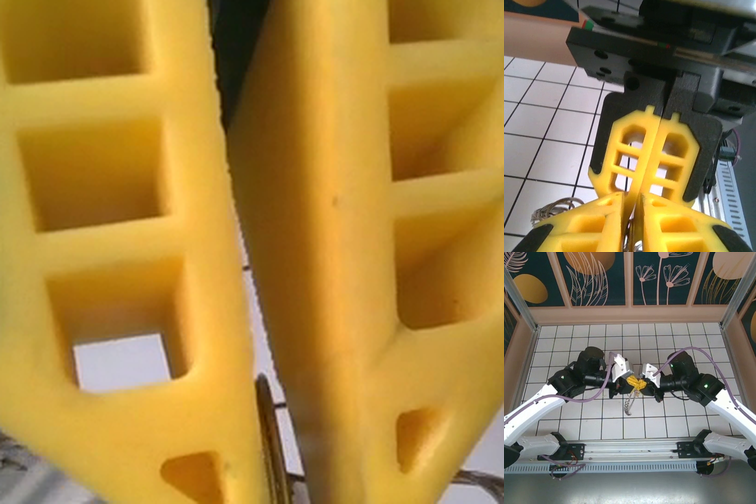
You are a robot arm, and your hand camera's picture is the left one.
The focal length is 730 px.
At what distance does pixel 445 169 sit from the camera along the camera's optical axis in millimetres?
70

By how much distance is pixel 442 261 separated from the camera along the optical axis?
0.071 meters

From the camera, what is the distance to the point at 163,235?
0.057 metres

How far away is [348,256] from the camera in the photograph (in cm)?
6.1

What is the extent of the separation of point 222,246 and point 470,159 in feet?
0.084

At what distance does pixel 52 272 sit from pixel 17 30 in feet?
0.061

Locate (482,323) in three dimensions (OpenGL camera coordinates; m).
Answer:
(0.021, -0.006, -0.064)

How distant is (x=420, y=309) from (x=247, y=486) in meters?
0.026

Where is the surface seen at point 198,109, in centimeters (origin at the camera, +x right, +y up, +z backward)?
(-0.4, 1.1, -5.7)

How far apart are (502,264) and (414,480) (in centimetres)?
2.1

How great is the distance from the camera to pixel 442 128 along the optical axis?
0.224ft

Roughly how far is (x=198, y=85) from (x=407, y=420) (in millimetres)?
36

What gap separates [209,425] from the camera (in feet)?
0.195

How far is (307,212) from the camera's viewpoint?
0.067m

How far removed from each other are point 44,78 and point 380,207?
0.030 meters

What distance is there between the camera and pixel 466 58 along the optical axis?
6.2 centimetres

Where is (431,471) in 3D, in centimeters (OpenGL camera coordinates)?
(1.6, -2.0, -6.5)

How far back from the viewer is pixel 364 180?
0.198 feet
